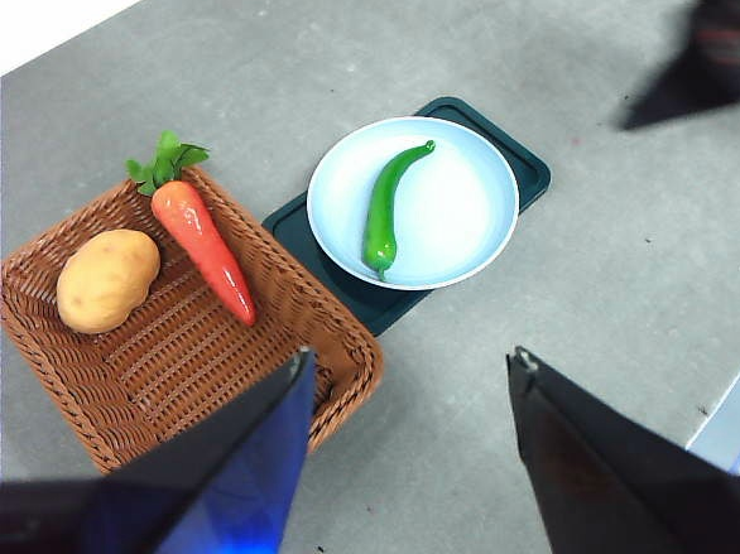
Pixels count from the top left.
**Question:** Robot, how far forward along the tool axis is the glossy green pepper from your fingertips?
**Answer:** around 37.0 cm

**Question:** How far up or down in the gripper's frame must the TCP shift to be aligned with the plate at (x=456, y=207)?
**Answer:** down: 8.3 cm

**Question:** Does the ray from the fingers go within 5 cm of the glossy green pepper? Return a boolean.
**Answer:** false

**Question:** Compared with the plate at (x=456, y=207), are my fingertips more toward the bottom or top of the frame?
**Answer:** bottom

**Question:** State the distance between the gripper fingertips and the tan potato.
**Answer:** around 40.9 cm

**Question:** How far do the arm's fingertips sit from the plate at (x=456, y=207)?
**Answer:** around 43.3 cm

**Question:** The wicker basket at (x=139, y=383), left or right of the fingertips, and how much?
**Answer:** left: 22.2 cm

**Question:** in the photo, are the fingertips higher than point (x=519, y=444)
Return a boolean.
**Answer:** true

